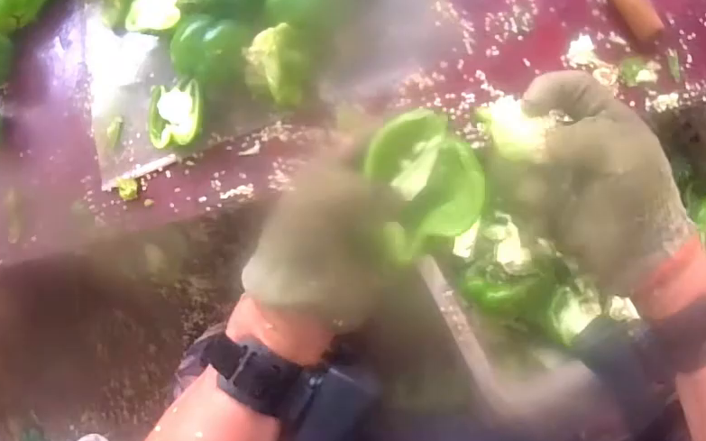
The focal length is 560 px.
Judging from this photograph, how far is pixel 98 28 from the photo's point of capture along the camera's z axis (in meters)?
0.596

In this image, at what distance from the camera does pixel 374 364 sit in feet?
1.444

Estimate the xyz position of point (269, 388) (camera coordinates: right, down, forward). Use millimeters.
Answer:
(-47, 94, 299)

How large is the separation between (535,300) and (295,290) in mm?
274

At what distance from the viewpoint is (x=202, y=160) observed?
54.8 centimetres

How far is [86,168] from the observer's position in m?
0.571

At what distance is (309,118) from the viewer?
0.525 m

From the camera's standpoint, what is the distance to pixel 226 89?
0.538m

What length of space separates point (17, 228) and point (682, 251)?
2.190 ft

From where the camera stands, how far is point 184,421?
0.297 meters

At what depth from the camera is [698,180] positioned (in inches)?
20.81

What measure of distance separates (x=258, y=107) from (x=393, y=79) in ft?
0.448

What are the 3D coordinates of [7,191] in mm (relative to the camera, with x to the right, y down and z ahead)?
(-431, -38, 596)

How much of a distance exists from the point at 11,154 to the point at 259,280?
0.495 m

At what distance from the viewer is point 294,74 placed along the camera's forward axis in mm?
522

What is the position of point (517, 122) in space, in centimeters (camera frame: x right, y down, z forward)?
(9.1, -5.5, 29.8)
